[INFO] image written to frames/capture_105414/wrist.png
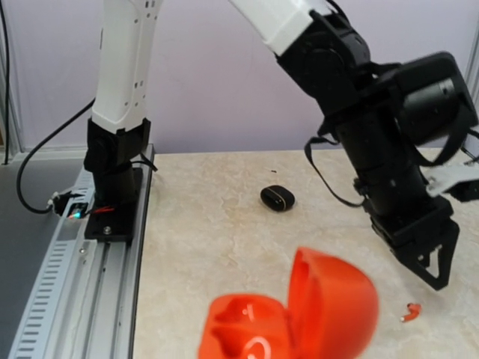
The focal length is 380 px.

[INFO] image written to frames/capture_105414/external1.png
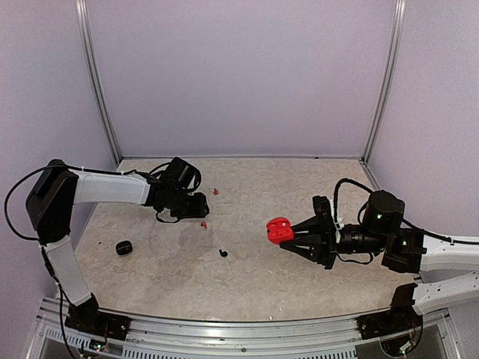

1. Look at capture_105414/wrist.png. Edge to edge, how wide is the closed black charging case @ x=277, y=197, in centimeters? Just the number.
5.4
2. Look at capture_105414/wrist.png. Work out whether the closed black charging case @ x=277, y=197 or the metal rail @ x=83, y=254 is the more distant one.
closed black charging case
